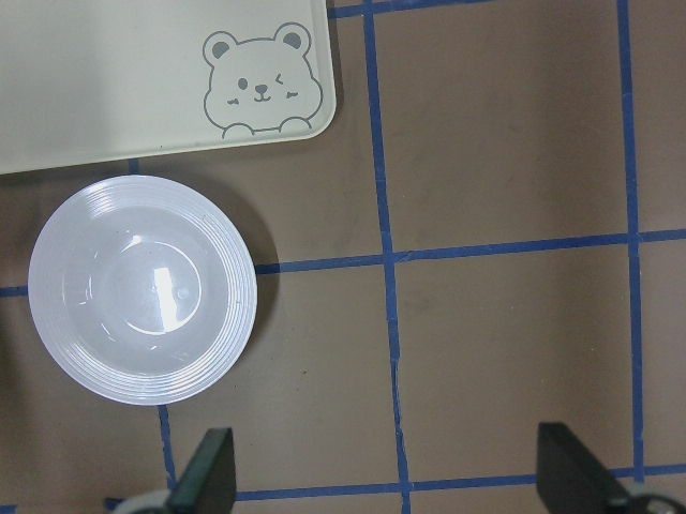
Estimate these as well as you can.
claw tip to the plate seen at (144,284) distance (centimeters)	40.6
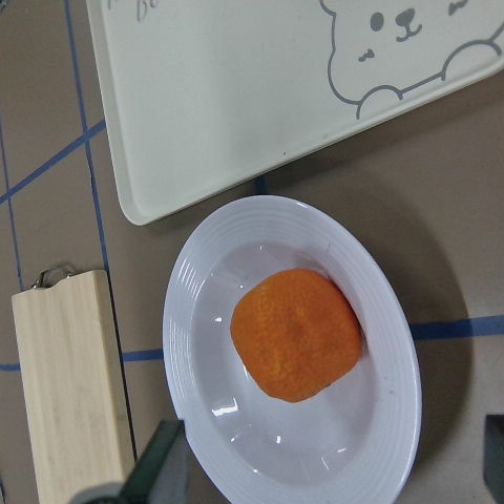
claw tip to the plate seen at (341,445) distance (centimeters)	15.6
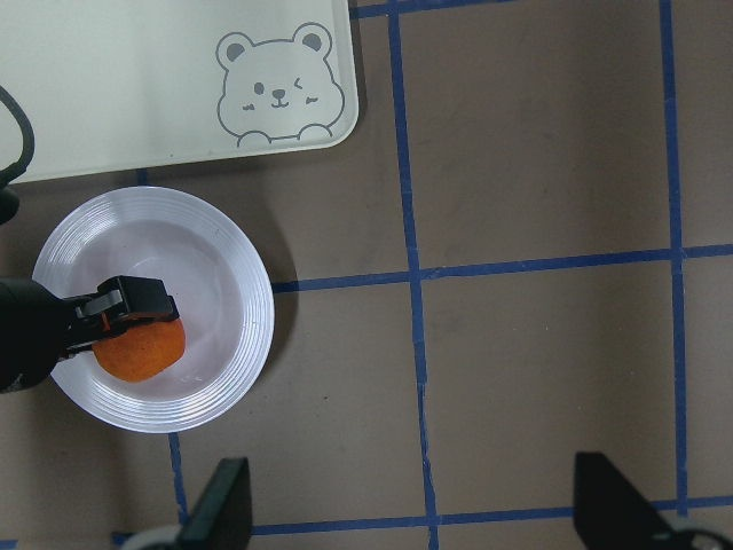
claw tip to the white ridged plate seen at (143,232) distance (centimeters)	39.6
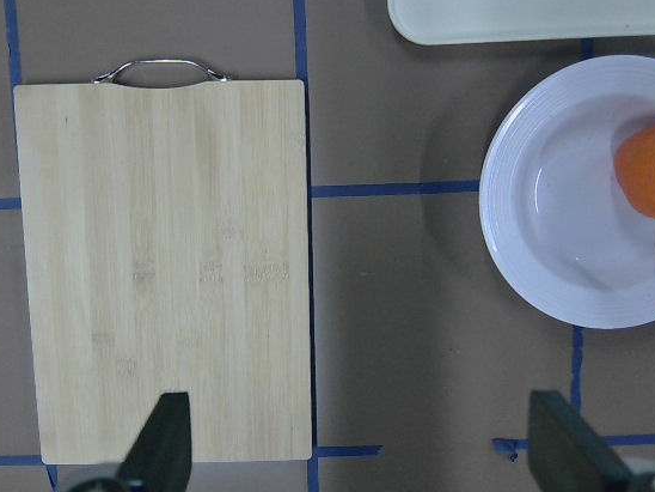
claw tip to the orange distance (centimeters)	36.9
